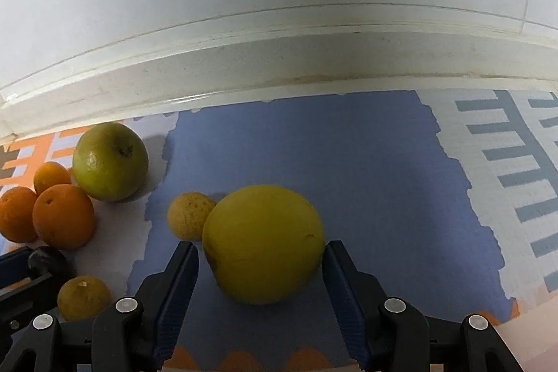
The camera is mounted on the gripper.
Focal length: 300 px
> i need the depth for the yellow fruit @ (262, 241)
roughly 101 millimetres
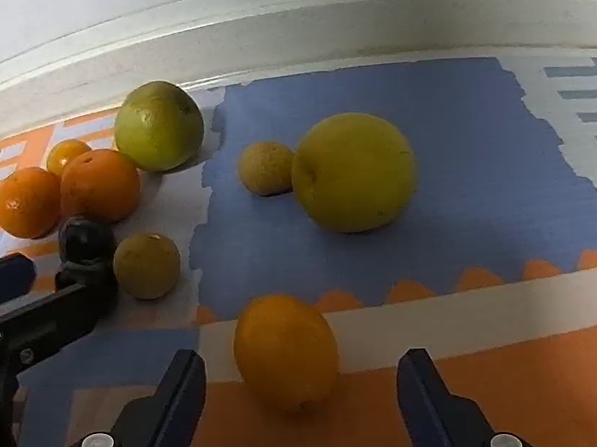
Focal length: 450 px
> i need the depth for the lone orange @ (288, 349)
roughly 127 millimetres
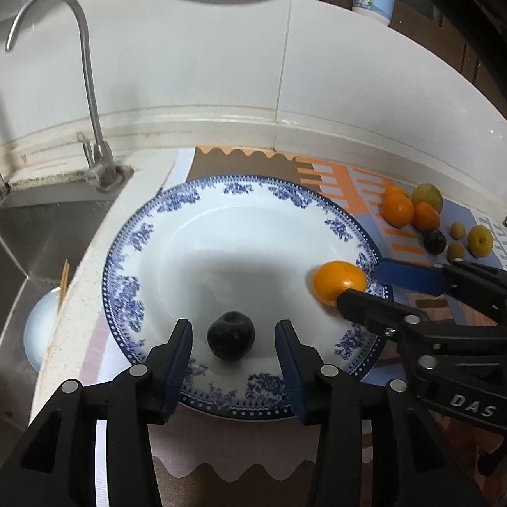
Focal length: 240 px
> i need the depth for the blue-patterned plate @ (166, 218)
roughly 197 millimetres
